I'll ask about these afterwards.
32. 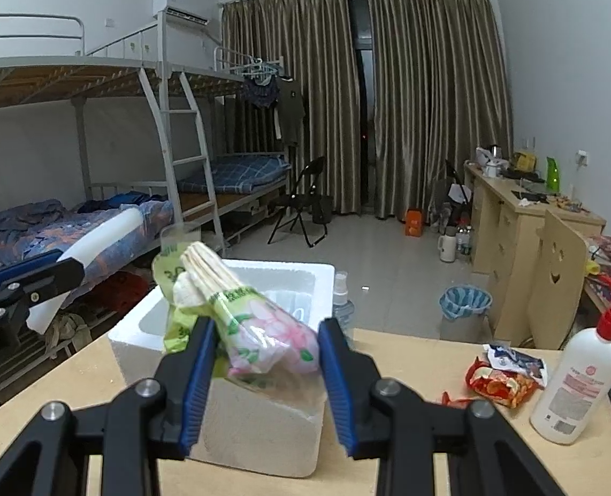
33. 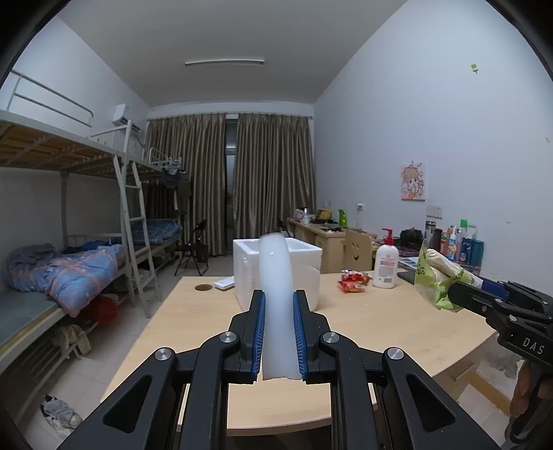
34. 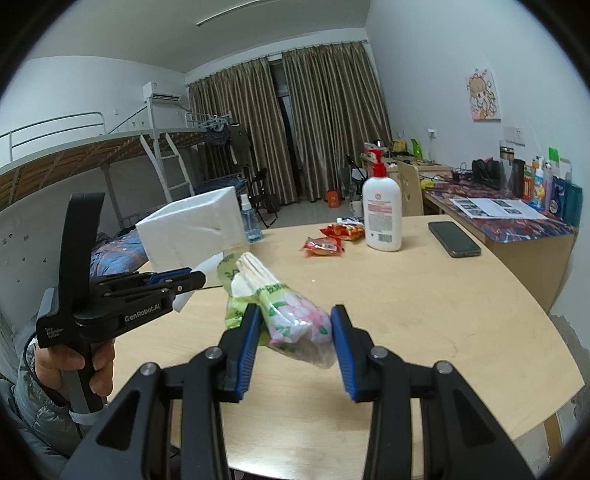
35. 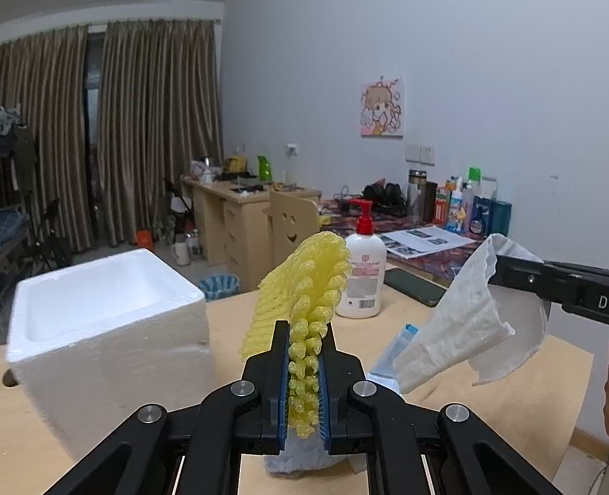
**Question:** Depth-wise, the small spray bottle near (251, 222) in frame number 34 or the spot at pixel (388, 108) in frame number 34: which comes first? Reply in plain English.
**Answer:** Between the small spray bottle near (251, 222) in frame number 34 and the spot at pixel (388, 108) in frame number 34, the lens is nearest to the small spray bottle near (251, 222) in frame number 34.

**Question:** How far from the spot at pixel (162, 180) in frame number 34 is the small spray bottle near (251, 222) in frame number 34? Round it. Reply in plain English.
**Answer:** The spot at pixel (162, 180) in frame number 34 lies at a distance from the small spray bottle near (251, 222) in frame number 34 of about 151 centimetres.

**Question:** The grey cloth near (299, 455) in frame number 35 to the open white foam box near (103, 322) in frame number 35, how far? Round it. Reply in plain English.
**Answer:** The Euclidean distance from the grey cloth near (299, 455) in frame number 35 to the open white foam box near (103, 322) in frame number 35 measures 19 centimetres.

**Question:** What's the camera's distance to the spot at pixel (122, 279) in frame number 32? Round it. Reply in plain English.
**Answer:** Looking through the camera, the spot at pixel (122, 279) in frame number 32 is about 166 centimetres away.

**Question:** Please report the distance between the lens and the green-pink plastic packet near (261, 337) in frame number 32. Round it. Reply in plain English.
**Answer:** In camera coordinates, the green-pink plastic packet near (261, 337) in frame number 32 has a depth of 10 centimetres.

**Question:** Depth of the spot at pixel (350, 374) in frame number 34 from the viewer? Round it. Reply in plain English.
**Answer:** The spot at pixel (350, 374) in frame number 34 is at a depth of 7 centimetres.

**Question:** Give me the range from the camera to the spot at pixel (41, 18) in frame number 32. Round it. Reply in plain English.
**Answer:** The depth of the spot at pixel (41, 18) in frame number 32 is 134 centimetres.

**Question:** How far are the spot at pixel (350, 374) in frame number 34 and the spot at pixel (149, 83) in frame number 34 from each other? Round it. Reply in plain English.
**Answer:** The spot at pixel (350, 374) in frame number 34 and the spot at pixel (149, 83) in frame number 34 sit about 383 centimetres from each other.

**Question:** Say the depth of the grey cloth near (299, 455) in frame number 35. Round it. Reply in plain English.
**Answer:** Along the camera's viewing axis, the grey cloth near (299, 455) in frame number 35 is 21 centimetres out.

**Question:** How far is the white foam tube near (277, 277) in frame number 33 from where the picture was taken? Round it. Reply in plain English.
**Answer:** The distance between the lens and the white foam tube near (277, 277) in frame number 33 is 13 centimetres.

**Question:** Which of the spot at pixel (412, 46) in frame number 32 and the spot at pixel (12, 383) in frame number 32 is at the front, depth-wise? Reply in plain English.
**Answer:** Of the two, the spot at pixel (412, 46) in frame number 32 and the spot at pixel (12, 383) in frame number 32, the one nearest the camera is the spot at pixel (12, 383) in frame number 32.

